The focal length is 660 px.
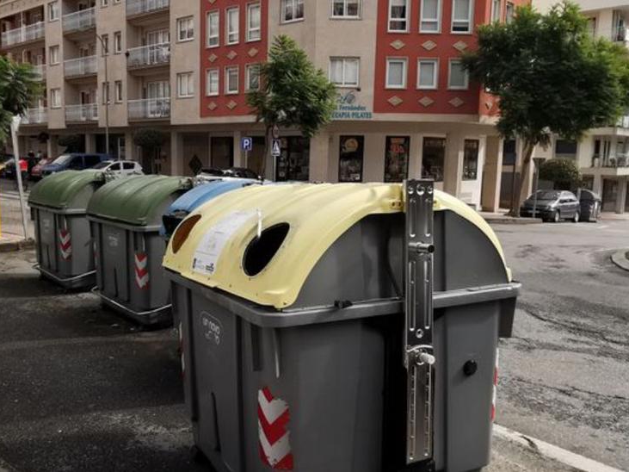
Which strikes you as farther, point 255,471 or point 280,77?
point 280,77

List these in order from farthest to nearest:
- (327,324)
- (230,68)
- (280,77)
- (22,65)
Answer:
(230,68) > (280,77) > (22,65) > (327,324)

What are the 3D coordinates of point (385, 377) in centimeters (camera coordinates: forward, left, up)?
(343, -35, -72)

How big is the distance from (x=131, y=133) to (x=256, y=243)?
125ft

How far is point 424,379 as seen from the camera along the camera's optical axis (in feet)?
11.0

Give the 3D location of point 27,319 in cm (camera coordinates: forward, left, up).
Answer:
(738, 332, -97)

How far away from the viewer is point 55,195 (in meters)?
8.95

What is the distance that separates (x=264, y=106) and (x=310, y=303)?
2436 centimetres

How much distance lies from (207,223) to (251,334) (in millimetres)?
1053

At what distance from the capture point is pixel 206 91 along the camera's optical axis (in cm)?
3360

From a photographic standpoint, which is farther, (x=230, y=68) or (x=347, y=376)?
(x=230, y=68)

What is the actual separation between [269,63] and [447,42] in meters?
8.46

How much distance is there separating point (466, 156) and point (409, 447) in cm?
3191

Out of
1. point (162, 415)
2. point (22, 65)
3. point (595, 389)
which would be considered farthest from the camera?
point (22, 65)

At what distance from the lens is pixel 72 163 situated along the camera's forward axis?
3193 cm

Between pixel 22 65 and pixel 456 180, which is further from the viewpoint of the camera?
pixel 456 180

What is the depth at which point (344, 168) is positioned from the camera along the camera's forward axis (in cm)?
3208

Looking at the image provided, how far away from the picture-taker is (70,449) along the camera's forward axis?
168 inches

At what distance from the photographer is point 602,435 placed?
16.5 feet

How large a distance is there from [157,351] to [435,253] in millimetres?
3660

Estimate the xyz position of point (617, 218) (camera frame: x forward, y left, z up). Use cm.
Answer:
(4373, -1883, 111)

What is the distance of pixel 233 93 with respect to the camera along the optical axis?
106 ft

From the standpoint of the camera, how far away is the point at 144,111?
36.7 meters
